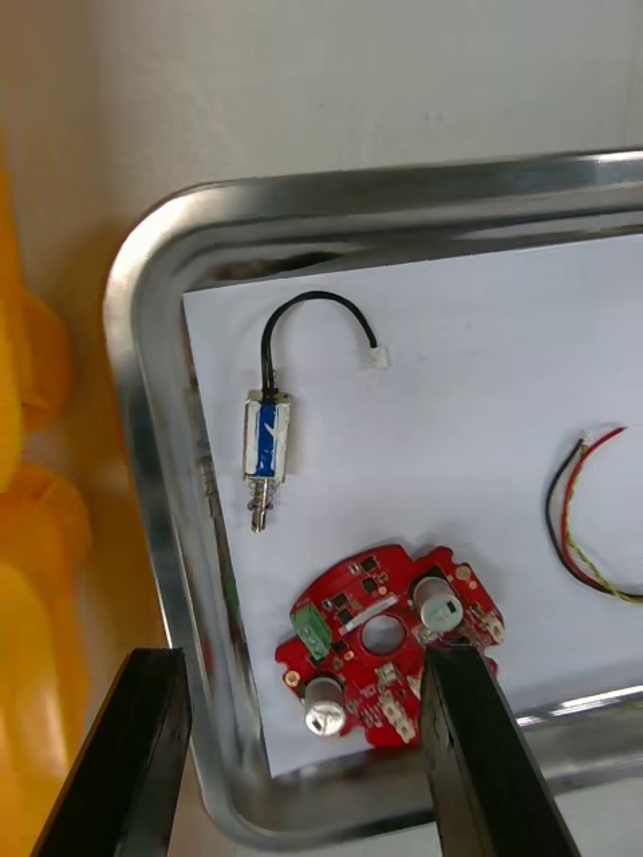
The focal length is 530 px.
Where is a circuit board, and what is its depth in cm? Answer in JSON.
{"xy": [331, 626], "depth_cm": 21.6}
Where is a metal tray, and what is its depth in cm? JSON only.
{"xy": [160, 403], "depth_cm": 16.5}
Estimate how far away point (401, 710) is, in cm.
21.8
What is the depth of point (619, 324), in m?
0.203
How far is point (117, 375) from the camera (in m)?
0.156
